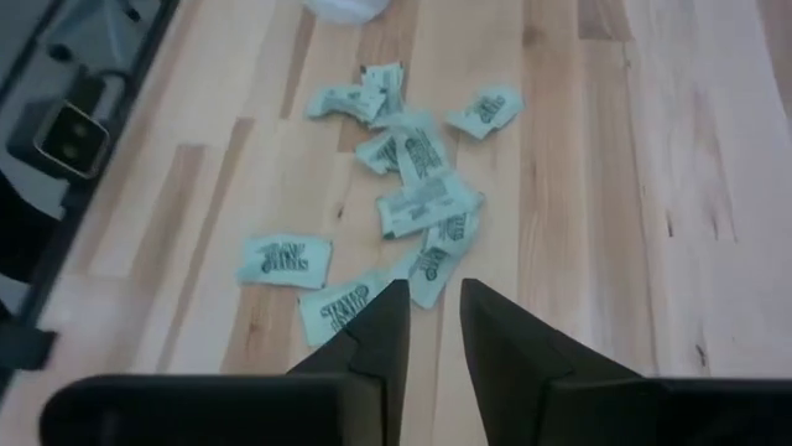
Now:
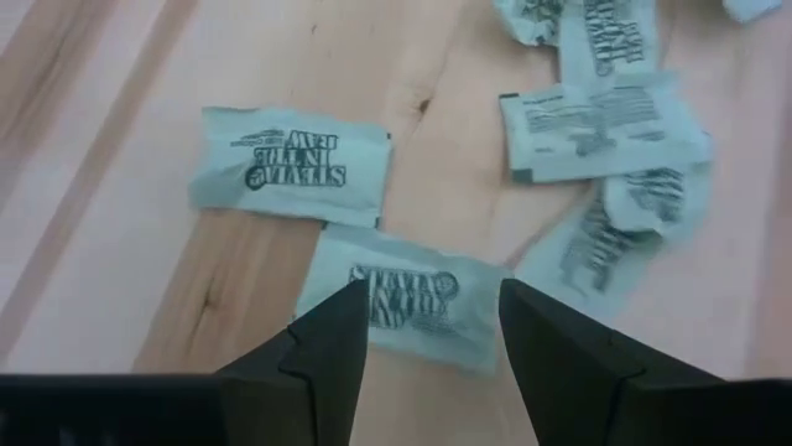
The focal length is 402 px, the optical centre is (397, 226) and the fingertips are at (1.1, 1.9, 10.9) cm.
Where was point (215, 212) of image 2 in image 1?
[249, 284]
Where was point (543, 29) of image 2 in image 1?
[388, 163]
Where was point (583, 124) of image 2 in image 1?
[414, 204]
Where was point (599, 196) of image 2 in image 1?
[426, 236]
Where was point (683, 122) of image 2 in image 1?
[461, 192]
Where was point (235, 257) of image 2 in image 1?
[261, 304]
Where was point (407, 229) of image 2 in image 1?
[340, 278]
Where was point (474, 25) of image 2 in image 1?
[358, 168]
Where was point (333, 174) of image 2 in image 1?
[302, 264]
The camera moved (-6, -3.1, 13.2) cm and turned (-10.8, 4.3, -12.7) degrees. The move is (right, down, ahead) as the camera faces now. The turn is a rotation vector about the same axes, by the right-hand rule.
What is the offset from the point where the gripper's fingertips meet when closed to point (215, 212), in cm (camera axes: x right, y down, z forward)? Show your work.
In image 1: (249, 284)
Lens distortion: small
Without the rotation = (249, 284) rotated by (10.8, -4.3, 12.7) degrees = (213, 171)
Shift in y = 171 - 212 = -41 px
Pixels from centre = 171 - 226 = -55 px
Depth = (focal length * move down - pixels from centre * move ahead) / shift = (402 * (-3.1) - (-55) * 13.2) / (-41) = (-1246.2 - (-726)) / (-41) = -520.2 / (-41) = 12.7 cm
Right of the camera = (x - centre x) * depth / focal length = (215 - 397) * 12.7 / 402 = -5.7 cm
Down from the camera = (y - centre y) * depth / focal length = (212 - 226) * 12.7 / 402 = -0.4 cm
From the fingertips = (right, down, depth) - fingertips = (-5.7, -0.4, 12.7) - (1.1, 1.9, 10.9) = (-6.8, -2.3, 1.8) cm
Would closing now pinch that exact spot? no
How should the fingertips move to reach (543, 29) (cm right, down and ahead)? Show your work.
In image 1: (388, 163)
Lens distortion: small
Without the rotation = (388, 163) rotated by (10.8, -4.3, 12.7) degrees = (380, 78)
Shift in x = 380 - 543 = -163 px
Pixels from centre = 380 - 397 = -17 px
Depth = (focal length * move right - pixels from centre * move ahead) / shift = (402 * (-6) - (-17) * 13.2) / (-163) = (-2412 - (-224.4)) / (-163) = -2187.6 / (-163) = 13.4 cm
Right of the camera = (x - centre x) * depth / focal length = (543 - 397) * 13.4 / 402 = 4.9 cm
Down from the camera = (y - centre y) * depth / focal length = (29 - 226) * 13.4 / 402 = -6.6 cm
From the fingertips = (right, down, depth) - fingertips = (4.9, -6.6, 13.4) - (1.1, 1.9, 10.9) = (3.8, -8.5, 2.5) cm
Would closing now pinch that exact spot? no
